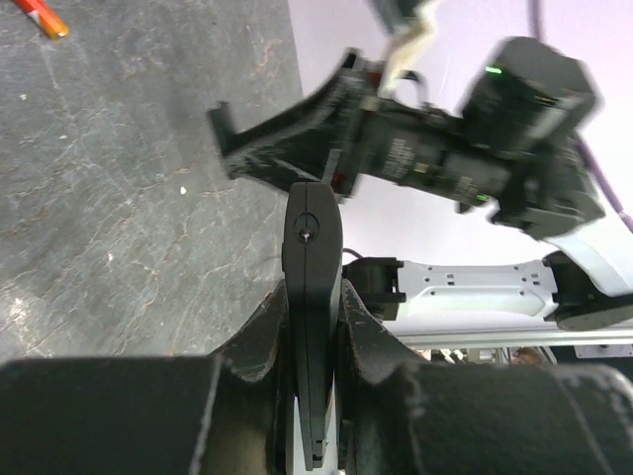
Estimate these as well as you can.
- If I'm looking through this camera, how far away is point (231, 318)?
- 38.1 centimetres.
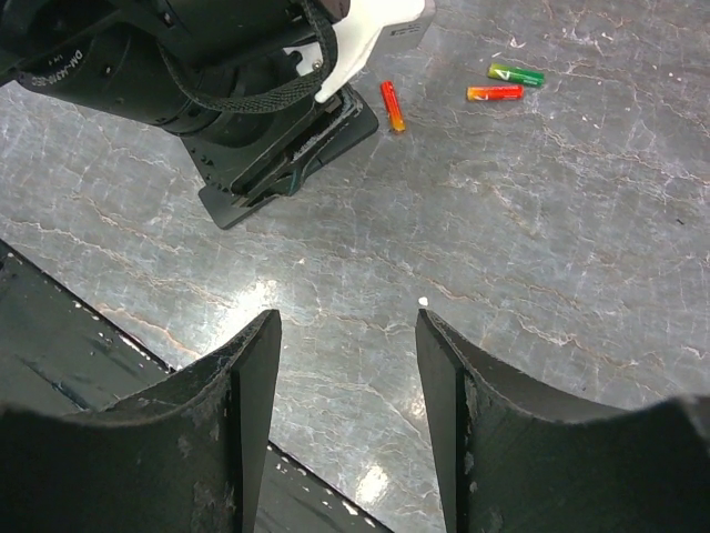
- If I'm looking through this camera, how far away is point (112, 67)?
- 15.0 centimetres.
